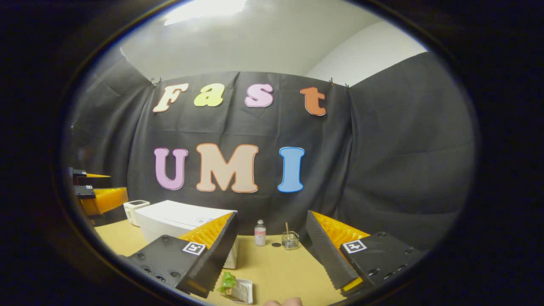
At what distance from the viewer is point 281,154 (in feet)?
2.758

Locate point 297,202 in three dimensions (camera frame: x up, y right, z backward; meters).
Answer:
(-0.334, 0.159, -0.816)

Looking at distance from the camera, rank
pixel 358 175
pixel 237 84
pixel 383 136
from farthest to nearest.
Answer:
1. pixel 237 84
2. pixel 358 175
3. pixel 383 136

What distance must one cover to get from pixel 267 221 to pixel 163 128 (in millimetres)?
1035

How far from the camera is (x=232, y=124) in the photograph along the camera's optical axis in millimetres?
837

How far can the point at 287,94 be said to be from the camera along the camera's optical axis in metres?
0.913

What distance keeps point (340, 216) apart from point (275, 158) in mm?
692

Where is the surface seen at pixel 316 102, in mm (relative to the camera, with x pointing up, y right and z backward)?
(451, 333, -914)

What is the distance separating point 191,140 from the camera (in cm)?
77.1

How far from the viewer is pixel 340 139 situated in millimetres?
867

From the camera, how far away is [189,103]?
81.2 centimetres

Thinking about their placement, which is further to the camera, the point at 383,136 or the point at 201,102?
the point at 201,102

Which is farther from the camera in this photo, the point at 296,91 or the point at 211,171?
the point at 296,91

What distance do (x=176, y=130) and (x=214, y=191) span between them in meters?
0.550

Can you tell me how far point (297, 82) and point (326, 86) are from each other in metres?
0.263

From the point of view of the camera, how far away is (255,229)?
64.4cm

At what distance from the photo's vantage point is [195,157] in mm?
758
